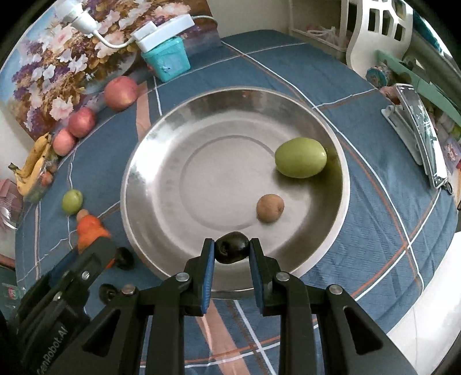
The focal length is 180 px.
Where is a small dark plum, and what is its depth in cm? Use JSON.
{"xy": [232, 247], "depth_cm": 10.9}
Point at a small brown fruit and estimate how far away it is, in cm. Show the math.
Position in the image: (270, 208)
Edges: (270, 193), (270, 223)
Apparent size = 223 − 193 = 30 px
Physical size ≈ 2.6 cm
Depth = focal length × physical size / apparent size = 180 × 2.6 / 30 = 15.6 cm
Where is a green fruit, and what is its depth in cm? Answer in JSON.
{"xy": [300, 157], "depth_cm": 14.4}
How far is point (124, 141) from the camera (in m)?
0.24
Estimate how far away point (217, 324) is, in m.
0.13
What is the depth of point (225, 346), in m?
0.12
